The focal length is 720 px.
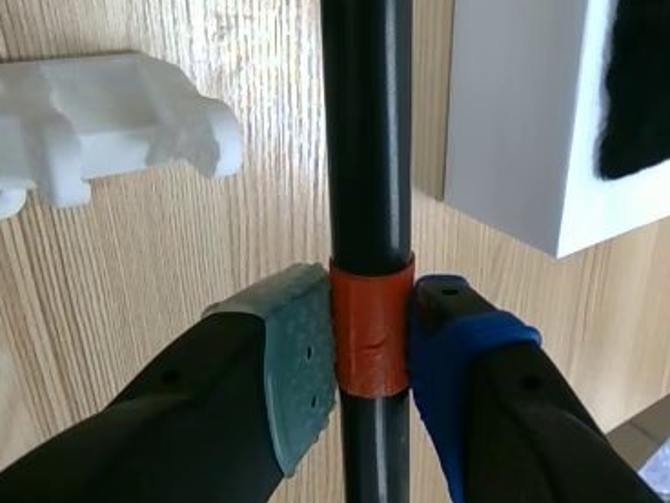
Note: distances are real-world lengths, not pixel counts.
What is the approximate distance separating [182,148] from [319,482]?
0.240 m

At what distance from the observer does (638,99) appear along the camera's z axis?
0.926 ft

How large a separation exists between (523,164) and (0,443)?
0.790 ft

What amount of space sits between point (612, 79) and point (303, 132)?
0.430 ft

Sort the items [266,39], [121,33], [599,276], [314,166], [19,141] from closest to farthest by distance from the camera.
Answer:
[19,141] < [121,33] < [266,39] < [314,166] < [599,276]

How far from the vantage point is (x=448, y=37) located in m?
0.330

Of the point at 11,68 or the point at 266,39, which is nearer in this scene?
the point at 11,68

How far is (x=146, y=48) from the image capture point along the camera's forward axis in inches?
10.52

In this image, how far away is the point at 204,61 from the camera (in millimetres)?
280

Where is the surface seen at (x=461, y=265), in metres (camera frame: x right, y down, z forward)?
(0.071, 0.008, 0.393)

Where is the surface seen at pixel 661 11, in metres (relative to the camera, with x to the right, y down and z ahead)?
(0.130, -0.096, 0.272)

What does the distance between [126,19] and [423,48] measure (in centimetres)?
13.1

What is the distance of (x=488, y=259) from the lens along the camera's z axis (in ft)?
1.330

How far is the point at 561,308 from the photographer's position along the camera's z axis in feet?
1.525

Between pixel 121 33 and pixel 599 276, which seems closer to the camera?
pixel 121 33

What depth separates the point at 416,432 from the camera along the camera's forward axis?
0.430 m

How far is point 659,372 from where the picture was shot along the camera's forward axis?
0.585 meters
